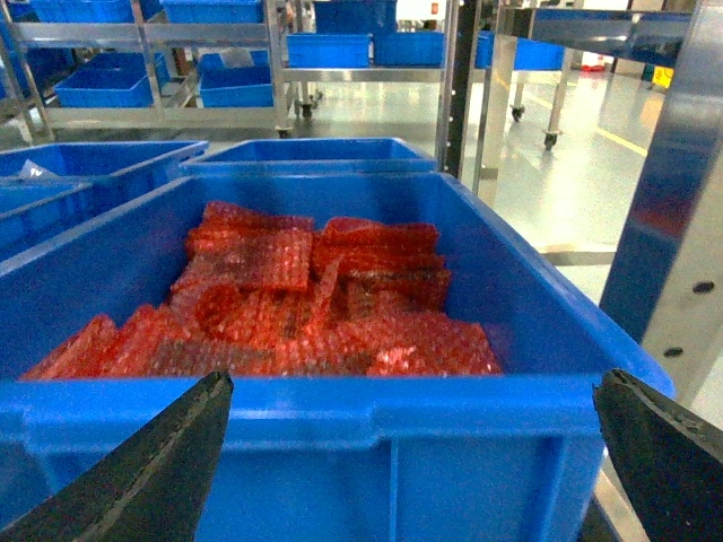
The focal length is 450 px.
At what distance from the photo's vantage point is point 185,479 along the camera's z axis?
0.080 meters

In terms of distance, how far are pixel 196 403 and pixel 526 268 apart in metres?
0.240

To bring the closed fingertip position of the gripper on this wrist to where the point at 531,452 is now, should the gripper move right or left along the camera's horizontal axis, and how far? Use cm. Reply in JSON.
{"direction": "right", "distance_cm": 5.5}

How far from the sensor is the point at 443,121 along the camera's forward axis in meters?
0.858

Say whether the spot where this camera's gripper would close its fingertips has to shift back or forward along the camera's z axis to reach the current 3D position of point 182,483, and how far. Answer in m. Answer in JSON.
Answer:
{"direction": "back", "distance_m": 0.022}

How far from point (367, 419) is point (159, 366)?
19.0 cm

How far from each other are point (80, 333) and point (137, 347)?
0.072m

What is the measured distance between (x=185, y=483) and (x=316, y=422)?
0.079m

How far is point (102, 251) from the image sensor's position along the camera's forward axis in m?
0.377

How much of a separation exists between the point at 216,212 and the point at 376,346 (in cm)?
33.7

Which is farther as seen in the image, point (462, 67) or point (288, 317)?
point (462, 67)

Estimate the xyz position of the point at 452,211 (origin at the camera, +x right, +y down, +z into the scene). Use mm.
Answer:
(92, -76, 502)

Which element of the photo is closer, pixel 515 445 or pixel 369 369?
pixel 515 445

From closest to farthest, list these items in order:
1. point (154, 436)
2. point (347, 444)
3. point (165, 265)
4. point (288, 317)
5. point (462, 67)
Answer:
point (154, 436) < point (347, 444) < point (288, 317) < point (165, 265) < point (462, 67)

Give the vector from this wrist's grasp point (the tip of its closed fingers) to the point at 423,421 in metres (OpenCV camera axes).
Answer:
(0.010, 0.027, 0.058)

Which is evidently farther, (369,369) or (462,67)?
(462,67)

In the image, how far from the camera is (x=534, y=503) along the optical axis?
19.2 centimetres

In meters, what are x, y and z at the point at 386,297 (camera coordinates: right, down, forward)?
(0.019, 0.018, 0.477)

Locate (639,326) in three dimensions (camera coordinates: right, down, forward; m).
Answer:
(0.172, 0.030, 0.287)

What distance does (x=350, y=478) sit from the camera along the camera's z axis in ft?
0.586

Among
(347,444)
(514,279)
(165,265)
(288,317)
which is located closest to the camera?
(347,444)

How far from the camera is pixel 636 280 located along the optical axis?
290 millimetres

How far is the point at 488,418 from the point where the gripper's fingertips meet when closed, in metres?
0.073

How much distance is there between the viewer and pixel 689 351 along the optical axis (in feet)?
0.944

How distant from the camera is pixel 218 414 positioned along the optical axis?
0.302 feet

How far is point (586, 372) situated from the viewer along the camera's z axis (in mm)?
208

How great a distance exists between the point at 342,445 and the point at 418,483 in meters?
0.044
